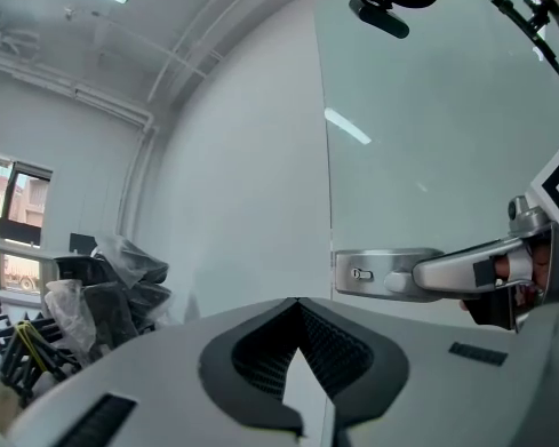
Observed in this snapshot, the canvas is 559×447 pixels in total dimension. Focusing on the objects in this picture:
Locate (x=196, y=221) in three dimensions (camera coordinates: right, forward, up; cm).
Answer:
(-56.0, 111.0, 1.3)

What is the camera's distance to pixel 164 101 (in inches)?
95.11

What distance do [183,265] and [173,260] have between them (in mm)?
243

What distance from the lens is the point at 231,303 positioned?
0.761 meters

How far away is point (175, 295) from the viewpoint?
1.244 meters

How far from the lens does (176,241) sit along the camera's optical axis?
1322 millimetres

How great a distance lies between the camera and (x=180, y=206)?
1.377 meters

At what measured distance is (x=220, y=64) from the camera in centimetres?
172.6

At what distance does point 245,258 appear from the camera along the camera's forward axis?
720 millimetres

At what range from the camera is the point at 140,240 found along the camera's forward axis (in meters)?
2.347

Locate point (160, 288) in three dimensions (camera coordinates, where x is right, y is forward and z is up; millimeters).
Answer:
(-763, 969, -417)

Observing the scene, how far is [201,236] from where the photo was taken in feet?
3.368

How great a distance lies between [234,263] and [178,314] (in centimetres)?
88.6

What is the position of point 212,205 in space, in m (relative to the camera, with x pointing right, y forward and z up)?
(-0.399, 0.989, 0.106)
